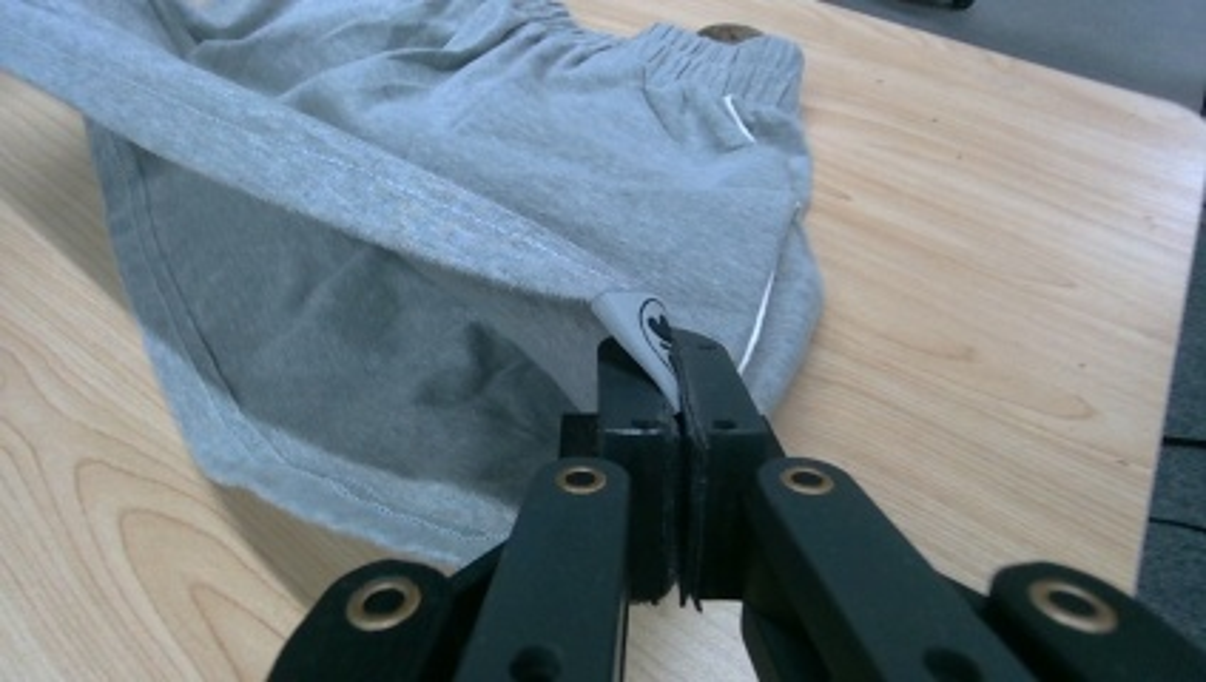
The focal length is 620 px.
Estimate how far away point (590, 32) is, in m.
0.358
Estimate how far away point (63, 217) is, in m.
0.283
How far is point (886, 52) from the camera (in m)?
0.373
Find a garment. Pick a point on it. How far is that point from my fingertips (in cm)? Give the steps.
Where the fingertips would meet: at (650, 376), depth ≈ 11.2 cm
Garment: at (328, 245), depth ≈ 25.2 cm
Ahead = object depth − fingertip depth = 25.2 − 11.2 = 14.0 cm
Right of the fingertips ≈ -12.0 cm
Down from the fingertips ≈ -4.5 cm
Total distance = √(ahead² + right² + down²) = √(14.0² + (-12.0)² + (-4.5)²) = 19.0 cm
